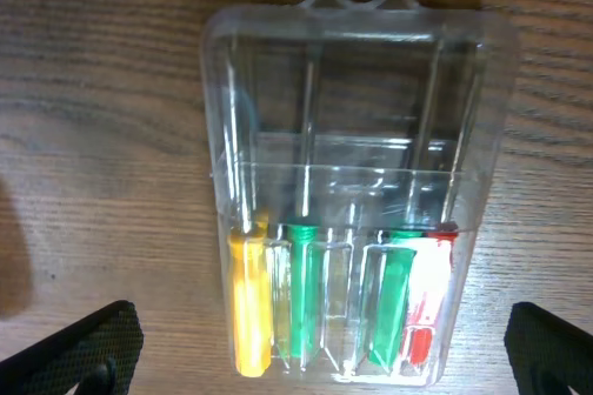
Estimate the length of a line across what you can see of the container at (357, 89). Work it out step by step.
Physical size: about 8.5 cm
Opposite edges: (213, 171), (489, 182)
Size in the image = sqrt((489 - 213)^2 + (182 - 171)^2) = 276 px
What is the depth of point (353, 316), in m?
0.130
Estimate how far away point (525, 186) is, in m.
0.118
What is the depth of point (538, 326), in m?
0.082
